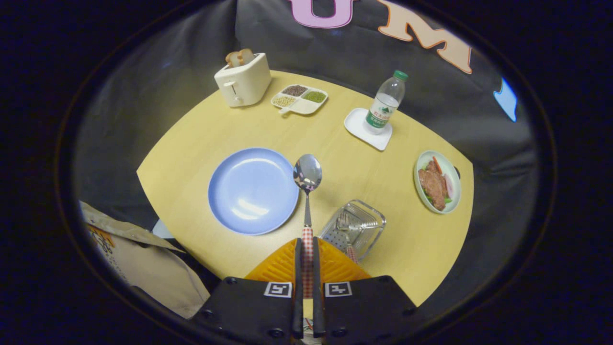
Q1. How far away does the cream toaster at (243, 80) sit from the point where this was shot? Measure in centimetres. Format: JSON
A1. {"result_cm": 33.6}

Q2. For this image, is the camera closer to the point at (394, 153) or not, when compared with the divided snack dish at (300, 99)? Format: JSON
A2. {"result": true}

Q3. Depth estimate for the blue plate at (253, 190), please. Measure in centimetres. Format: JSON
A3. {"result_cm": 33.1}

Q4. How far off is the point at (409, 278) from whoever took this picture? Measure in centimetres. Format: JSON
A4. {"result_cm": 24.2}

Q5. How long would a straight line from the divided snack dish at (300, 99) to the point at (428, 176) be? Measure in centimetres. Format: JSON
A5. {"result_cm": 46.1}

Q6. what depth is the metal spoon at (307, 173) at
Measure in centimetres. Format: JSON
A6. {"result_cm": 20.0}

